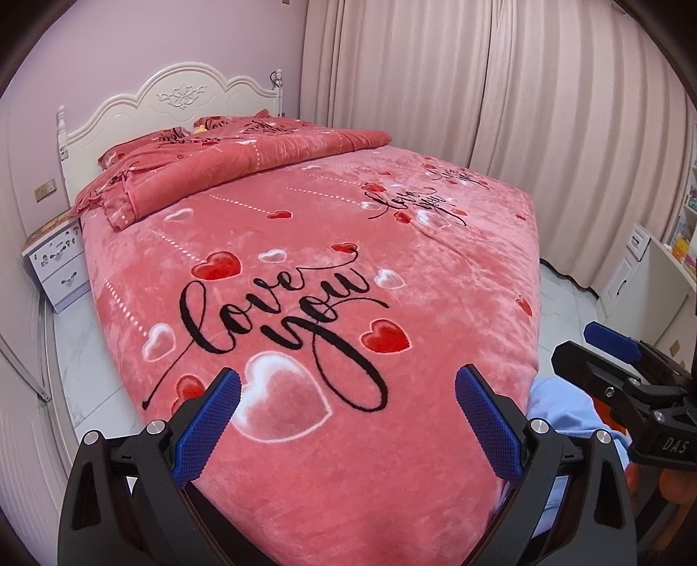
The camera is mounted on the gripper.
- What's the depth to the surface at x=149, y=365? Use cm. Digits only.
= 26.2
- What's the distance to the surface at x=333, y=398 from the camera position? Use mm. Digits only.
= 254
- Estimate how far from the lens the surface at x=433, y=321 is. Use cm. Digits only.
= 35.0
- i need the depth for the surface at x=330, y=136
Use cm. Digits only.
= 114.2
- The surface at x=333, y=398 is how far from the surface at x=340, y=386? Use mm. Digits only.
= 16
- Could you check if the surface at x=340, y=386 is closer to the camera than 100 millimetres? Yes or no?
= no
